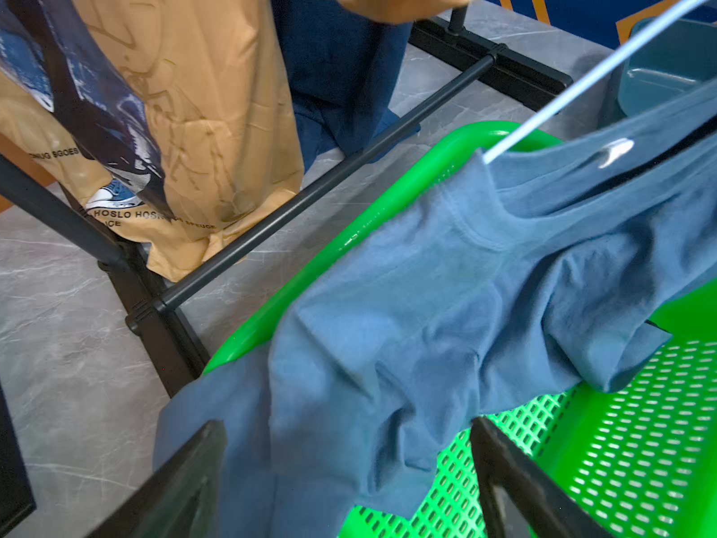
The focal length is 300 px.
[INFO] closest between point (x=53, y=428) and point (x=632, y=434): point (x=632, y=434)
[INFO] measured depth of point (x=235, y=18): 147 millimeters
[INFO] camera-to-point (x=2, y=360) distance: 297 millimeters
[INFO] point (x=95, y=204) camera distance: 326 millimeters
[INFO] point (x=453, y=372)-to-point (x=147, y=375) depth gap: 48 millimeters
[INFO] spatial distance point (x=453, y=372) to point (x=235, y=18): 255 millimeters
